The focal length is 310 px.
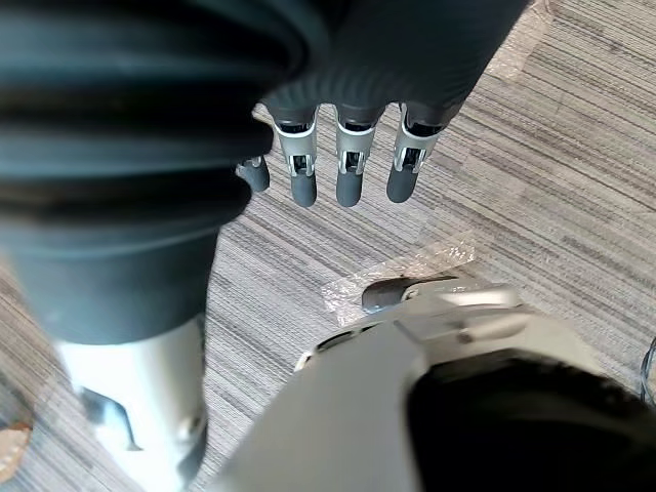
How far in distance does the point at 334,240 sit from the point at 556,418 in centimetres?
48.3

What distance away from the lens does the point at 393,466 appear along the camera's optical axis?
0.095m

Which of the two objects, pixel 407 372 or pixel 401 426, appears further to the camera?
pixel 407 372

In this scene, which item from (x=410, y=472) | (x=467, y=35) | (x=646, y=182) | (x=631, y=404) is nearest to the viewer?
(x=467, y=35)

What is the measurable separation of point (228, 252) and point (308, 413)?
1.764 feet

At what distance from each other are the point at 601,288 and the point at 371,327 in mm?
523

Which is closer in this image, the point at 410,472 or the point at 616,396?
the point at 410,472

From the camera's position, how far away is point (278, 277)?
0.603 m

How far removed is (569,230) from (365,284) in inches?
13.50

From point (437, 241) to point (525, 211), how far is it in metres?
0.149

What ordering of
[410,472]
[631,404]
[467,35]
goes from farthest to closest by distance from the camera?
[631,404], [410,472], [467,35]

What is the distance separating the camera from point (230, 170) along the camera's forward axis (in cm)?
6.3

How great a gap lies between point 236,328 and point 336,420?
1.737 feet

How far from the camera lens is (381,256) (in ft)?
1.873

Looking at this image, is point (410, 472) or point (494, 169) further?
point (494, 169)

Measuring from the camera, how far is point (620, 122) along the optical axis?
500 mm

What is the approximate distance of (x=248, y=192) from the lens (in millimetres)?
67

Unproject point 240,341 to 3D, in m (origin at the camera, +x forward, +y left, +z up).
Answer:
(0.607, 0.155, -0.164)

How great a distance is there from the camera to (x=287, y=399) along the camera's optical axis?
0.136 m

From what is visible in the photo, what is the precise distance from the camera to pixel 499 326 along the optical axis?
174 mm

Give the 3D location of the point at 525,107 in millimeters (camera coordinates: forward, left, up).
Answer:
(537, -358, 263)

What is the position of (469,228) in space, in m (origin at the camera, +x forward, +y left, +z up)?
(0.537, -0.261, 0.052)

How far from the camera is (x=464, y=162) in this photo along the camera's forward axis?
1.821 ft
